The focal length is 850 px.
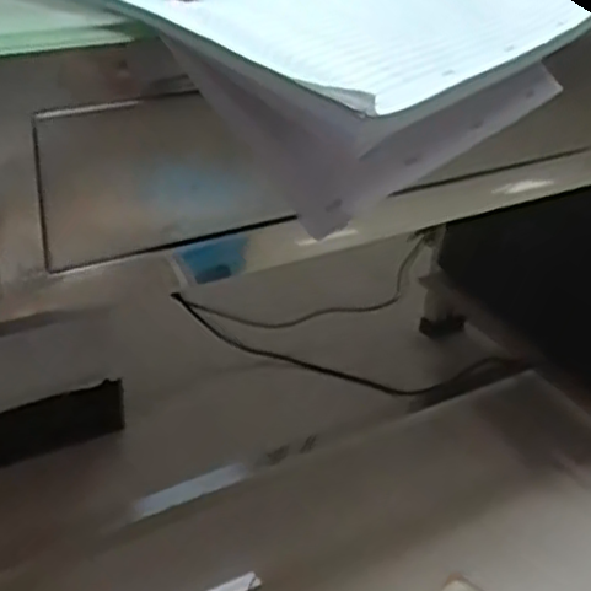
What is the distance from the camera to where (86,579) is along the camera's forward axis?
0.94 metres

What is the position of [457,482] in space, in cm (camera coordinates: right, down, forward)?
(21.8, 25.1, 116.3)

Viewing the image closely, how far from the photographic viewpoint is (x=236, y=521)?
103.7 cm

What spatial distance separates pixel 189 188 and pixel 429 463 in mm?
791

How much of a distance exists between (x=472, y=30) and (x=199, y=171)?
6.26 inches

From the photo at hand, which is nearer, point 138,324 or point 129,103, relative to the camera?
point 129,103

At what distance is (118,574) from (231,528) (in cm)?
14.5

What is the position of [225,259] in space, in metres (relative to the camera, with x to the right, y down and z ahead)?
(-0.109, -0.055, 1.317)

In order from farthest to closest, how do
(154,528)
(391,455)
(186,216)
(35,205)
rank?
(391,455) → (154,528) → (186,216) → (35,205)

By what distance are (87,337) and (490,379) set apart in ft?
1.92

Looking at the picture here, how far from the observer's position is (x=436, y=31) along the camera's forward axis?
1.377 ft

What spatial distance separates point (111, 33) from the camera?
1.344ft

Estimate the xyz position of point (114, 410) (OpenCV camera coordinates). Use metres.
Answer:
(-0.270, 0.173, 1.263)

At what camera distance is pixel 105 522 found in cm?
97.6

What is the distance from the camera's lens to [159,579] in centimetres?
98.1

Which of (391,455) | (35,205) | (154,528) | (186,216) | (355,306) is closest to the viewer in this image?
(35,205)

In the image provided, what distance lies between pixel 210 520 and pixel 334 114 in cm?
77.9

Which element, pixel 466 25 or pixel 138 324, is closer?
pixel 466 25

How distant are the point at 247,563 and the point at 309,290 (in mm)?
537

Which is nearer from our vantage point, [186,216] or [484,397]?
[186,216]

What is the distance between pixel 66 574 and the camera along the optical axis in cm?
93.2

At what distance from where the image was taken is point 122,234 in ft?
1.48

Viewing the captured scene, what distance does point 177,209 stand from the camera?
1.523 feet
